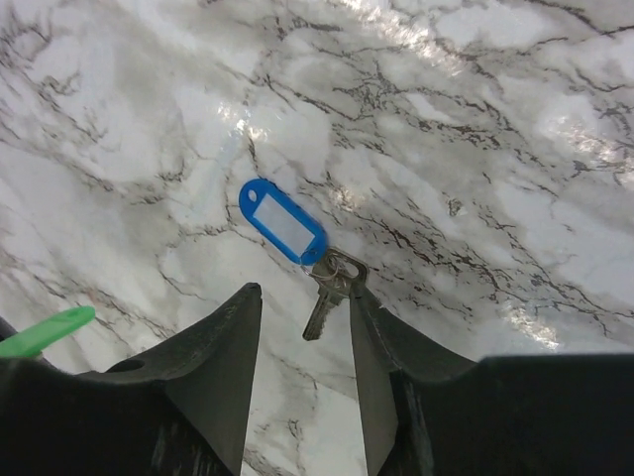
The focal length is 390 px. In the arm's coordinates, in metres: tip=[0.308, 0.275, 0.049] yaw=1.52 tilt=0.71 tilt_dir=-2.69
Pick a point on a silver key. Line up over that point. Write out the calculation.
Silver key: at (333, 292)
Where the gripper would land: (332, 266)
Gap right in the picture ~ 0.001 m
Gap up in the picture ~ -0.013 m
Picture right, in the arm's axes = (cos(yaw), sin(yaw)) = (cos(1.52), sin(1.52)) = (0.051, 0.999)
Picture up, in the arm's axes = (-sin(yaw), cos(yaw)) = (-0.999, 0.051)
Move = gap right * picture right + gap up * picture up = 0.001 * (0.051, 0.999) + (-0.013) * (-0.999, 0.051) = (0.013, 0.000) m
New position = tip + move = (0.308, 0.275) + (0.013, 0.000) = (0.321, 0.275) m
Distance to move = sqrt(0.013**2 + 0.000**2) = 0.013 m
Lined up already (within 0.02 m)? 0.013 < 0.02, so yes
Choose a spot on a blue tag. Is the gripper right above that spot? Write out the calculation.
Blue tag: at (267, 207)
Where the gripper would land: (332, 266)
Gap right in the picture ~ -0.030 m
Gap up in the picture ~ 0.025 m
Picture right, in the arm's axes = (cos(yaw), sin(yaw)) = (cos(1.52), sin(1.52)) = (0.051, 0.999)
Picture up, in the arm's axes = (-sin(yaw), cos(yaw)) = (-0.999, 0.051)
Move = gap right * picture right + gap up * picture up = -0.030 * (0.051, 0.999) + 0.025 * (-0.999, 0.051) = (-0.027, -0.029) m
New position = tip + move = (0.308, 0.275) + (-0.027, -0.029) = (0.281, 0.246) m
Distance to move = sqrt((-0.027)**2 + (-0.029)**2) = 0.040 m
Lined up (within 0.02 m)? 0.040 >= 0.02, so no
